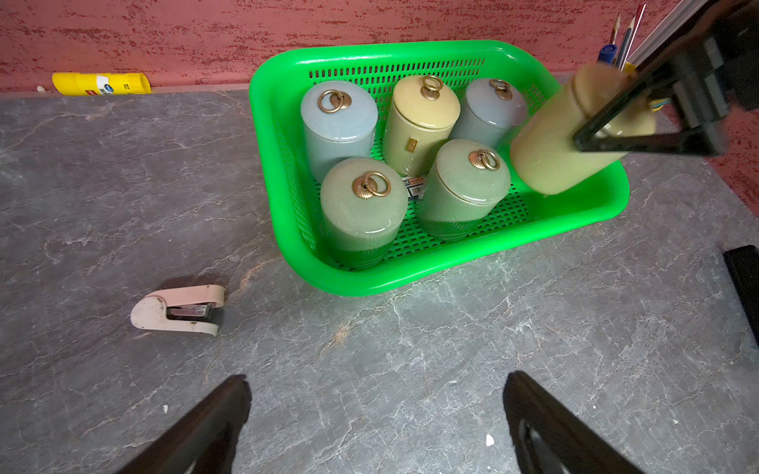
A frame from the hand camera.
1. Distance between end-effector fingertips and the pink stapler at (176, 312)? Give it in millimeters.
228 millimeters
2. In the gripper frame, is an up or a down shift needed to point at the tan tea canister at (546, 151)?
up
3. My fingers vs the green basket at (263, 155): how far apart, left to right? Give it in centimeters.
left: 9.6 centimeters
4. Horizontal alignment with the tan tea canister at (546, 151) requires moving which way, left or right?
right
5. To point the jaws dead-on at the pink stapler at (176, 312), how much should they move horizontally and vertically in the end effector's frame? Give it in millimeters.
left: 178 millimeters; down: 76 millimeters
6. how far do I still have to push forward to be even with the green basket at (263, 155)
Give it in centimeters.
17.1 centimeters
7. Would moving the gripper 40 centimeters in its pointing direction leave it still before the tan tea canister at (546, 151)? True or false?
false
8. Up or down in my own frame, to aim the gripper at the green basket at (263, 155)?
up
